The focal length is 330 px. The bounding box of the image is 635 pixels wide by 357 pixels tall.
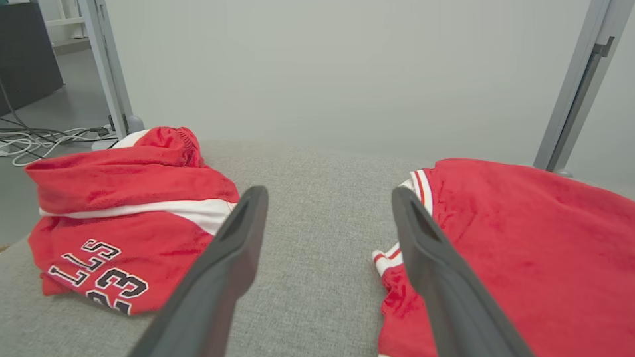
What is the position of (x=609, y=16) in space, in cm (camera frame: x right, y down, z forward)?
(49.2, -27.5, 49.7)

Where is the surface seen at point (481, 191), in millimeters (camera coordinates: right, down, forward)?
(154, 13, 296)

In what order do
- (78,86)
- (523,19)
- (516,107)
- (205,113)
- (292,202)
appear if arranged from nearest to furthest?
1. (292,202)
2. (523,19)
3. (516,107)
4. (205,113)
5. (78,86)

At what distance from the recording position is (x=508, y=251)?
236mm

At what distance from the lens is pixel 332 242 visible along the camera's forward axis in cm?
26.5

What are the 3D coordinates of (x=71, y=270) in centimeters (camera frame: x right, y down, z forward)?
(-16.2, 6.1, 22.0)

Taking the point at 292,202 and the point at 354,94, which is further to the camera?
the point at 354,94

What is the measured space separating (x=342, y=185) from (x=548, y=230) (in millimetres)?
190

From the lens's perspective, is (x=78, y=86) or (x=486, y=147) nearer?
(x=486, y=147)

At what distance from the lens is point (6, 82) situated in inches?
58.85

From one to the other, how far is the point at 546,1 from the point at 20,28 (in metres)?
2.066

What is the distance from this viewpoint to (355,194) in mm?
330

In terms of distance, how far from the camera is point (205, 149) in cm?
44.9

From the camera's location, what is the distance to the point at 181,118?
85.8 centimetres

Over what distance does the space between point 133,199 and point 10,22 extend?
188.7 cm

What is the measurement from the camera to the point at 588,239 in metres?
0.241

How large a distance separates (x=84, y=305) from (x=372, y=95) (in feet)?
1.940

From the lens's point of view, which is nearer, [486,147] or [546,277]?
[546,277]

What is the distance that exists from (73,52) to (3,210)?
217.9cm

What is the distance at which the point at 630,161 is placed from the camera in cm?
59.3

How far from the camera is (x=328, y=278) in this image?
0.233 m

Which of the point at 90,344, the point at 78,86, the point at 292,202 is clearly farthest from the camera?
the point at 78,86

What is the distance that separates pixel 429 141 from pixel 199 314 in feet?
2.257
